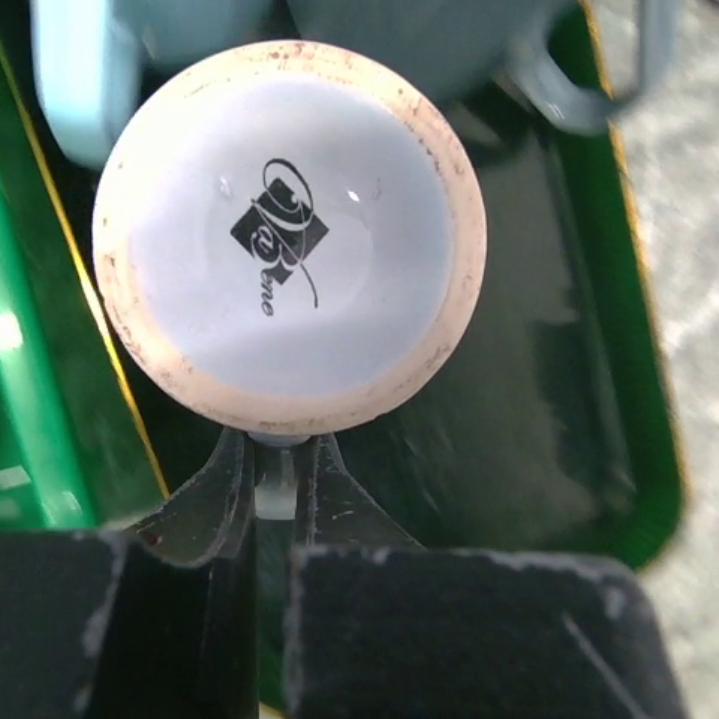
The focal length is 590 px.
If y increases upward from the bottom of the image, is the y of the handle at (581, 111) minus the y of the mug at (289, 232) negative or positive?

Positive.

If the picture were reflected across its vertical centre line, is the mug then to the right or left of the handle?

Right.

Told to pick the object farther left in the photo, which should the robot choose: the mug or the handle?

The mug.

